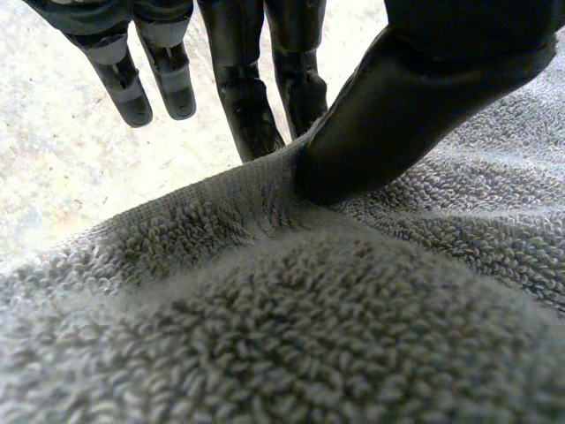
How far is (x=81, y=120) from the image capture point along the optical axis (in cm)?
45.5

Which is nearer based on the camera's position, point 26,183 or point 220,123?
point 26,183

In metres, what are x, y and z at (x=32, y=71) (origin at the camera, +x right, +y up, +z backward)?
(-0.315, 0.179, -0.430)

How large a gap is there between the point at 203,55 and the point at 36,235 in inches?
13.44

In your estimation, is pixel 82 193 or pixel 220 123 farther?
pixel 220 123

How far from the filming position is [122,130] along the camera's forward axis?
477 millimetres

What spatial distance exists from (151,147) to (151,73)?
0.10m

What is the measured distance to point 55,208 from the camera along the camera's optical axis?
0.45m

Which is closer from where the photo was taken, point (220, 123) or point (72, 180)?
point (72, 180)

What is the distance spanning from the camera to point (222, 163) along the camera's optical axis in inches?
21.28

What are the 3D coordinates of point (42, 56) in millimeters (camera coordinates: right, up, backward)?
(-304, 201, -434)

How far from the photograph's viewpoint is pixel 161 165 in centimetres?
50.2

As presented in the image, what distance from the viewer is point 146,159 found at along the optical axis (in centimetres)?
49.2

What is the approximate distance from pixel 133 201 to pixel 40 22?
249mm

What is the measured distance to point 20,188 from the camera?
0.43 meters

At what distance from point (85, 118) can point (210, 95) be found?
17.7cm

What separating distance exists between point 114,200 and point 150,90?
165 mm

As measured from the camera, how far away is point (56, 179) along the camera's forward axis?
44.5cm

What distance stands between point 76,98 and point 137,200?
15.2 cm

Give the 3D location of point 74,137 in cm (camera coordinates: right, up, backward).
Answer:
(-27.5, 10.2, -45.2)

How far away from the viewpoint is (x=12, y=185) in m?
0.43
